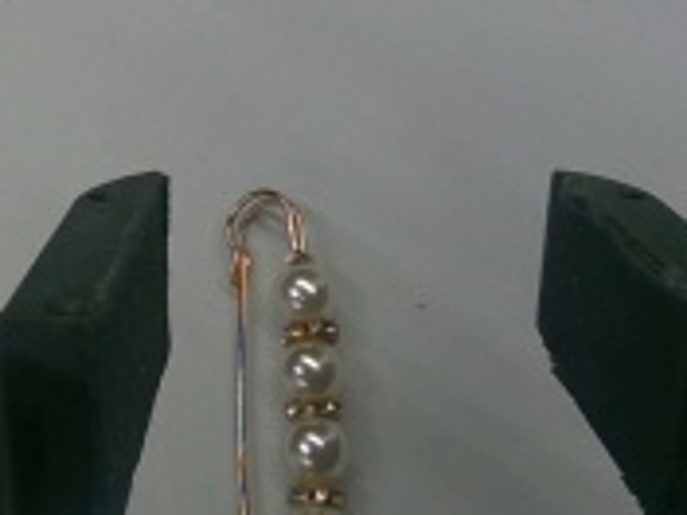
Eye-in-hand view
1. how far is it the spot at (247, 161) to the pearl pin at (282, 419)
2.0 inches
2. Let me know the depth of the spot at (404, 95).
6.8 inches
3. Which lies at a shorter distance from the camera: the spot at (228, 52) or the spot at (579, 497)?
The spot at (579, 497)
